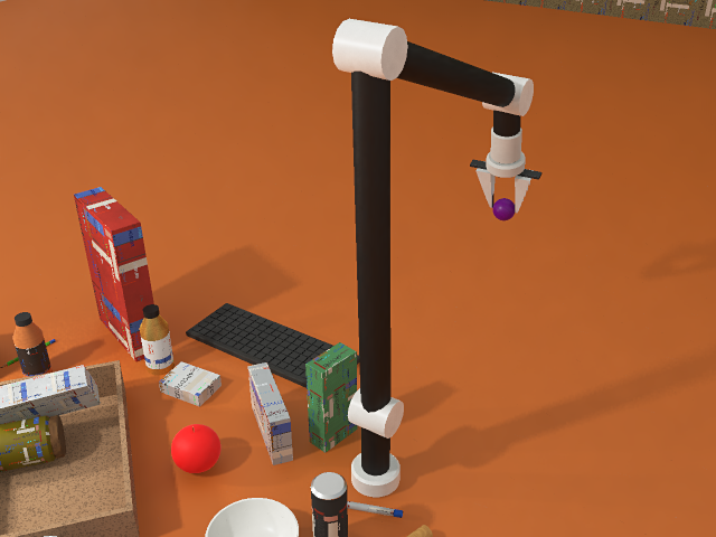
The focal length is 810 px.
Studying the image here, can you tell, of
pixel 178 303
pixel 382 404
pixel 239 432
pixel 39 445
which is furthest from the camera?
pixel 178 303

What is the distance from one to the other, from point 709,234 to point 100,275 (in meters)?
1.495

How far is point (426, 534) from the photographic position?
1.236 meters

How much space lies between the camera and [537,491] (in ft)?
4.387

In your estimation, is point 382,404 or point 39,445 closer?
point 382,404

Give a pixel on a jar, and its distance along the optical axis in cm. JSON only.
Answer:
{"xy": [31, 442], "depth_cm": 134.7}

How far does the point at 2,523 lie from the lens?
4.214 ft

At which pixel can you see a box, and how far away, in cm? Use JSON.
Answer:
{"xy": [330, 395], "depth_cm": 136.3}

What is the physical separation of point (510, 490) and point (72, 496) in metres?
0.724

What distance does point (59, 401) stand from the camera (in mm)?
1378

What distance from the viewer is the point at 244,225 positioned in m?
2.130

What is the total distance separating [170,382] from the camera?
5.057 ft

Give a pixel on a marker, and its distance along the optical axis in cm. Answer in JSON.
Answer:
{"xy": [375, 509], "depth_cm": 129.4}

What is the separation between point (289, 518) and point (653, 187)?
1555mm

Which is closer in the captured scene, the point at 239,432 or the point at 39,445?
the point at 39,445

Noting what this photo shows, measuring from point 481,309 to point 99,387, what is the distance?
2.688 ft

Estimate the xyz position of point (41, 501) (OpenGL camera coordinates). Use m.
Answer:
(-0.517, -0.382, -1.321)

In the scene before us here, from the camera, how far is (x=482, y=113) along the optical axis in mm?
2815

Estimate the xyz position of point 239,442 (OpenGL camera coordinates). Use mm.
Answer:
(-210, -310, -1440)

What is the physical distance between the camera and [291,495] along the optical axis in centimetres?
133.4
